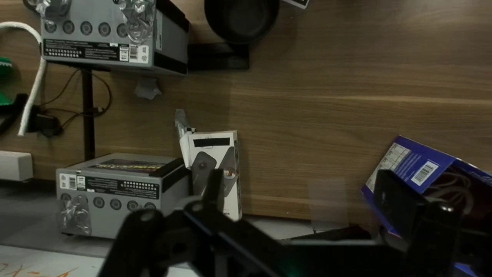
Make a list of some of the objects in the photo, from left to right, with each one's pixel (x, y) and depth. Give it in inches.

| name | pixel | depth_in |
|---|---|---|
| green object | [6, 65] | 29.8 |
| white power strip | [14, 166] | 30.8 |
| white cable | [25, 115] | 29.5 |
| crumpled plastic piece | [73, 217] | 23.4 |
| gray cardboard box | [91, 32] | 21.0 |
| gray cardboard box | [96, 196] | 22.8 |
| crumpled plastic piece | [139, 15] | 19.9 |
| crumpled plastic piece | [147, 88] | 28.8 |
| crumpled plastic piece | [184, 129] | 28.3 |
| black bowl | [235, 21] | 27.3 |
| blue cardboard box | [429, 171] | 19.3 |

